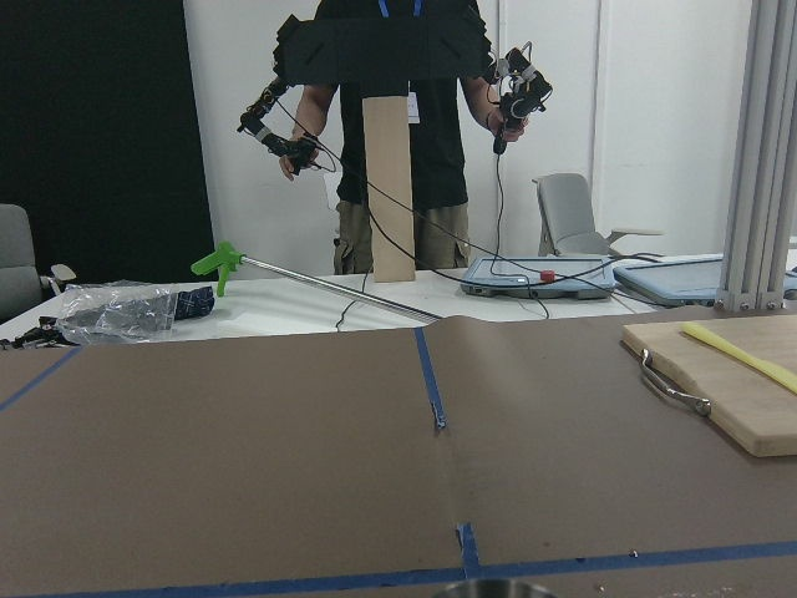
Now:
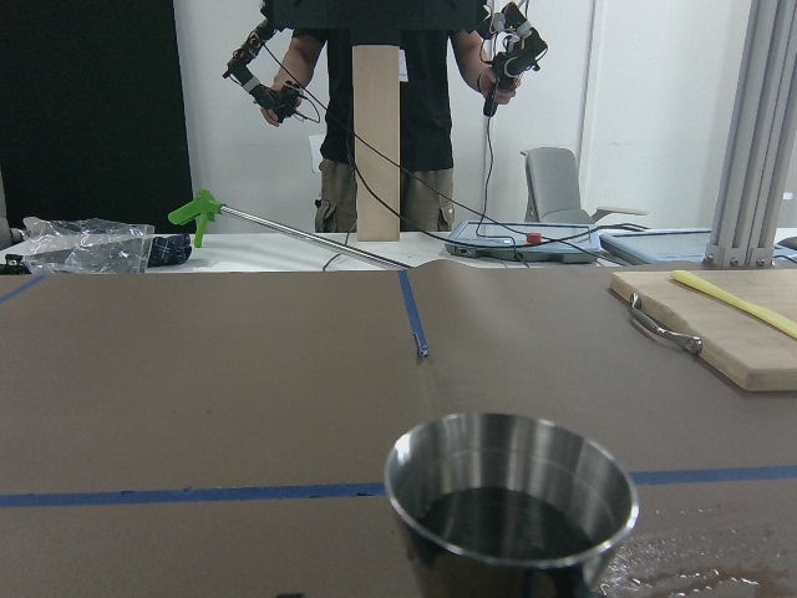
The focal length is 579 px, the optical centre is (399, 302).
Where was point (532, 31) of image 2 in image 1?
[536, 74]
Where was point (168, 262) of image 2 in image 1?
[193, 314]
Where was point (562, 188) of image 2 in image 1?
[575, 214]
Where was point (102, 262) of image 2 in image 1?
[130, 321]
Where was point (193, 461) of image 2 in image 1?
[228, 552]
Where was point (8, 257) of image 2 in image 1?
[41, 320]
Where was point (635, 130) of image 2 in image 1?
[646, 151]
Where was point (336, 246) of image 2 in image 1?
[353, 293]
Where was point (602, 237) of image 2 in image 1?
[615, 270]
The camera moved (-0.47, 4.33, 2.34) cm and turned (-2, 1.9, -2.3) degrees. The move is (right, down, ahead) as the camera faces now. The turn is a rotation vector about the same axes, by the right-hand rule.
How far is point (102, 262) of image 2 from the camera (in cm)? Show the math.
Match in image 1: (130, 321)
Lens distortion: small
Corrected for the turn = (130, 321) rotated by (2, -1.9, 2.3) degrees = (106, 290)
Shift in y = 290 - 262 = 28 px
Pixels from centre = 290 - 302 = -12 px
Depth = (focal length * move down - pixels from centre * move ahead) / shift = (579 * 4.33 - (-12) * 2.34) / 28 = (2507.07 - (-28.08)) / 28 = 2535.15 / 28 = 90.5 cm
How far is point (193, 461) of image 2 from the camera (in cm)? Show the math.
Match in image 1: (228, 552)
Lens distortion: small
Corrected for the turn = (228, 552) rotated by (2, -1.9, 2.3) degrees = (200, 524)
Shift in y = 524 - 461 = 63 px
Pixels from centre = 524 - 302 = 222 px
Depth = (focal length * move down - pixels from centre * move ahead) / shift = (579 * 4.33 - 222 * 2.34) / 63 = (2507.07 - 519.48) / 63 = 1987.59 / 63 = 31.5 cm
